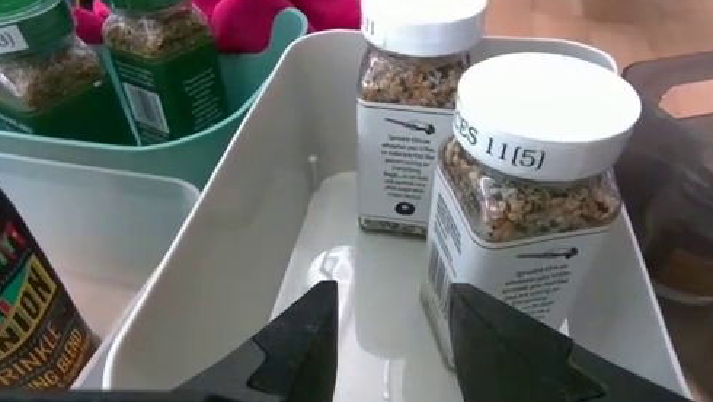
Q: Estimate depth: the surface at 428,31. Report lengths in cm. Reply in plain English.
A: About 16.6 cm.
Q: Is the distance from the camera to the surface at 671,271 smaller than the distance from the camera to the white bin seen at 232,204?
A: nope
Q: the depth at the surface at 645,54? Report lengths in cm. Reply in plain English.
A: Depth: 42.4 cm.
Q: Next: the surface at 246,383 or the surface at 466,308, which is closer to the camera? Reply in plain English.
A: the surface at 246,383
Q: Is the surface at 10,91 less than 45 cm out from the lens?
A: yep
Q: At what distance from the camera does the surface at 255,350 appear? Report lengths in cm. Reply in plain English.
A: I'd say 6.9 cm.
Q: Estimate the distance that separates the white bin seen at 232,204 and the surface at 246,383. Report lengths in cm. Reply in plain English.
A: It comes to 11.2 cm.
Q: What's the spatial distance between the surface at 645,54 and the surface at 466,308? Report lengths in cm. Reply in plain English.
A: Around 43.2 cm, point to point.
